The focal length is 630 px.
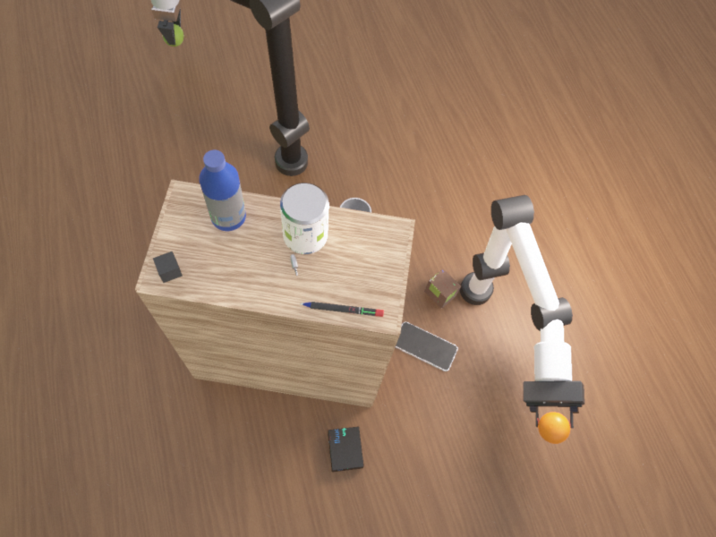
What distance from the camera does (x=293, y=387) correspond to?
140.3 centimetres

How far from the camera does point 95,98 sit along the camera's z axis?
1.784 m

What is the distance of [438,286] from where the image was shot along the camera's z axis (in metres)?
1.531

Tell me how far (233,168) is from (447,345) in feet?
2.584

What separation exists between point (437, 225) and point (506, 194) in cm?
22.2

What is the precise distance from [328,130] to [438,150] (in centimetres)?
32.0

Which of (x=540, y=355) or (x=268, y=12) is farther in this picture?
(x=540, y=355)

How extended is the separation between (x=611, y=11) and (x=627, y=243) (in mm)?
861

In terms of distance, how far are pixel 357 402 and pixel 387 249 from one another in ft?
1.694

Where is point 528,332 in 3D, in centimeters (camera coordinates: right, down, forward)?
(42.5, 16.0, 157.1)

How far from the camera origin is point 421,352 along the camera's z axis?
5.000 feet

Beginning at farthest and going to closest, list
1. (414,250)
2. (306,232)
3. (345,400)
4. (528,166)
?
(528,166), (414,250), (345,400), (306,232)

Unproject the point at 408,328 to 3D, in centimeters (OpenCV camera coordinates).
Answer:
(12.4, 14.8, 154.7)

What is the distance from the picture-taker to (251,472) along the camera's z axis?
1392 millimetres

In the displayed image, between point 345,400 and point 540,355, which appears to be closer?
point 540,355

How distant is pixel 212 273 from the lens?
3.331 feet

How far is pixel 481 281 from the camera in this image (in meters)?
1.501

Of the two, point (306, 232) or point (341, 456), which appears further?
point (341, 456)

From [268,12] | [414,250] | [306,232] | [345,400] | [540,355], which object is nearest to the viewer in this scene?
[306,232]

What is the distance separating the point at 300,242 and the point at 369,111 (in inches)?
36.79

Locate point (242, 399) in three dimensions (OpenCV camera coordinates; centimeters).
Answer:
(-26.6, 30.3, 145.7)

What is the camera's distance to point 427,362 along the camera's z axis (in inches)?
59.78

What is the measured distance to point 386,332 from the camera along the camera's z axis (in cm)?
99.2
